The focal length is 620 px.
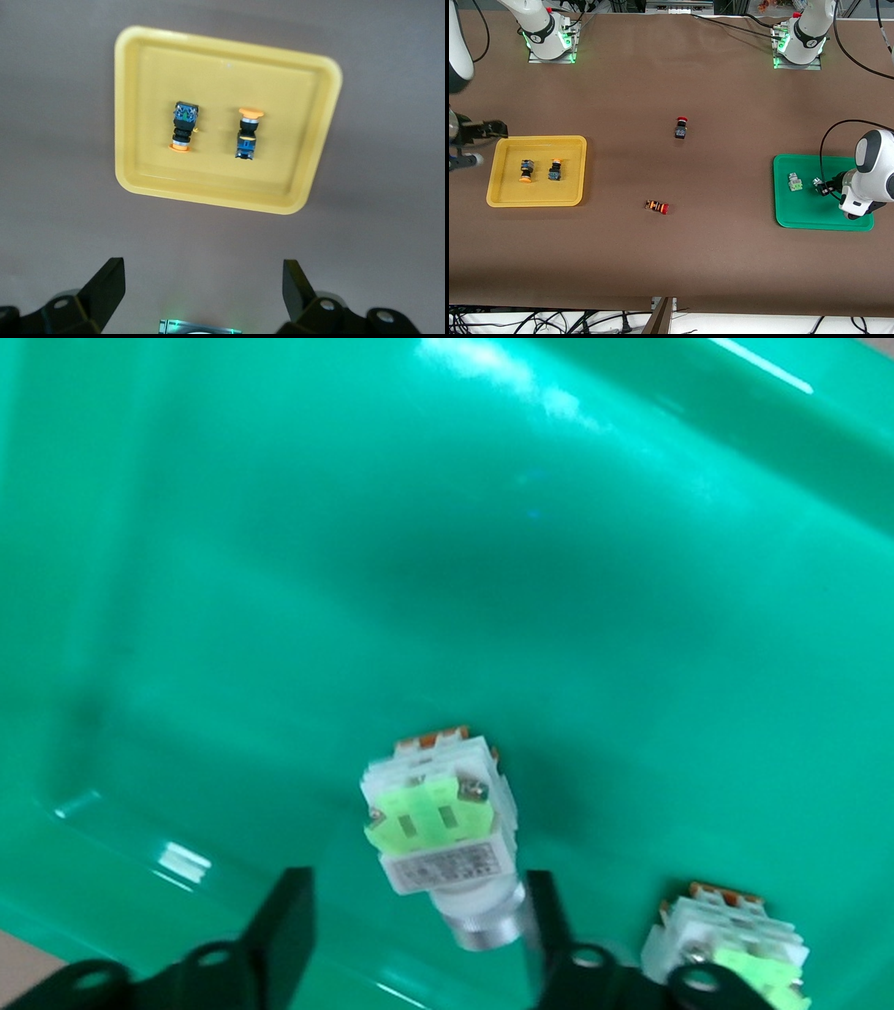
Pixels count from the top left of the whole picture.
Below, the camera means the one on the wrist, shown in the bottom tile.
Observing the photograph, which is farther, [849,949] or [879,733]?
[849,949]

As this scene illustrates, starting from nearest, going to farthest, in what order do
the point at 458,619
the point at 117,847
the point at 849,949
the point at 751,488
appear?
the point at 751,488
the point at 458,619
the point at 849,949
the point at 117,847

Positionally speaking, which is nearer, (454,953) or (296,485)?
(296,485)

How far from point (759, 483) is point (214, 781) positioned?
189mm

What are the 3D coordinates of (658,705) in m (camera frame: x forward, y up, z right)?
(0.178, -0.009, 0.061)

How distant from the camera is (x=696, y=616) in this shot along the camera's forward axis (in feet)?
0.548

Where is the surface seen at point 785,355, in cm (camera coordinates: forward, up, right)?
(12.0, 6.4, 6.8)

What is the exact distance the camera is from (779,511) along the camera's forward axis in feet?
0.506

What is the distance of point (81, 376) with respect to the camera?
6.09 inches

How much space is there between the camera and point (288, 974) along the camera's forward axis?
13.7 centimetres

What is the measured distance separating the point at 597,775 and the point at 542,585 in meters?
0.062

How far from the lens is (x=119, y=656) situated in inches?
7.85

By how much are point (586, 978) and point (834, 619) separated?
0.386 feet

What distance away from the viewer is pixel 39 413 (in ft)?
0.498

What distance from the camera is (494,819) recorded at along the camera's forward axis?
0.172 metres

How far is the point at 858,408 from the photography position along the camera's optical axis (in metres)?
0.122

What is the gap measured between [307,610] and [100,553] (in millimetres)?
65
